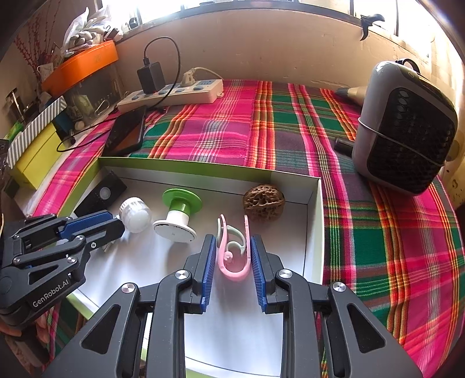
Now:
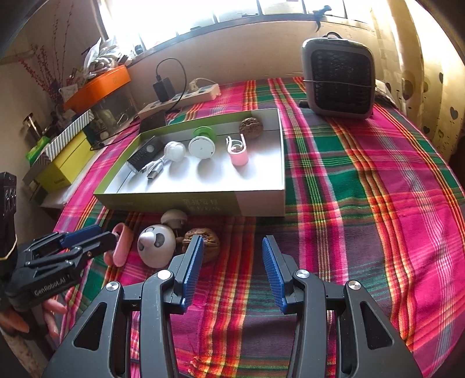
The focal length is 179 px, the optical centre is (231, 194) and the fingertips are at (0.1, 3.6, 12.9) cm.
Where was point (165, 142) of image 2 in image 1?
[127, 183]
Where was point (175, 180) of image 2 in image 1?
[135, 266]
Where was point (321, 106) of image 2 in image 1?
[372, 170]
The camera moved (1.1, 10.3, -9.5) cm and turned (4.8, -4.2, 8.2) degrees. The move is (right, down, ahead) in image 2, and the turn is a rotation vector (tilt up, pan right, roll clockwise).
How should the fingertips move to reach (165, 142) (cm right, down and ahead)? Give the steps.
Match in image 1: (127, 183)
Lens distortion: too large to triangulate
Estimated depth ≈ 28.8 cm
Right of the camera ≈ -11.6 cm
Down from the camera ≈ -9.2 cm
From the fingertips = (right, down, depth) − fingertips = (-11.6, -9.2, 28.8) − (0.1, 3.6, 12.9) = (-11.7, -12.8, 15.9) cm
Between the fingers? no
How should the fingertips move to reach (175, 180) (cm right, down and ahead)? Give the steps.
Match in image 1: (135, 266)
Lens distortion: too large to triangulate
Estimated depth ≈ 22.0 cm
Right of the camera ≈ -7.1 cm
Down from the camera ≈ -1.9 cm
From the fingertips = (right, down, depth) − fingertips = (-7.1, -1.9, 22.0) − (0.1, 3.6, 12.9) = (-7.2, -5.5, 9.1) cm
Between the fingers? no
